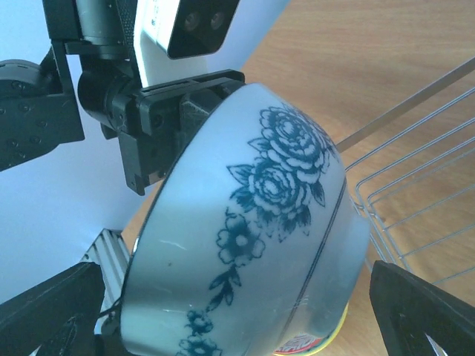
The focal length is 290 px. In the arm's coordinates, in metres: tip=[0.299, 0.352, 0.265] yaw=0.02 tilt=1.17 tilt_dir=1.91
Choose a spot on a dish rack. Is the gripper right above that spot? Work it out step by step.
Dish rack: at (416, 196)
Going straight down, the gripper lands at: (237, 279)
Gap right in the picture ≈ 0.053 m
Gap up in the picture ≈ 0.133 m
Picture right, in the arm's axes = (cos(yaw), sin(yaw)) = (cos(0.02), sin(0.02)) = (1.000, 0.020)
Picture up, in the arm's axes = (-sin(yaw), cos(yaw)) = (-0.020, 1.000)
Move = gap right × picture right + gap up × picture up = 0.053 × (1.000, 0.020) + 0.133 × (-0.020, 1.000) = (0.050, 0.134) m
New position = tip + move = (0.299, 0.352) + (0.050, 0.134) = (0.349, 0.486) m
Distance to move = √(0.050² + 0.134²) = 0.143 m
Lined up (within 0.02 m)? 0.143 ≥ 0.02, so no
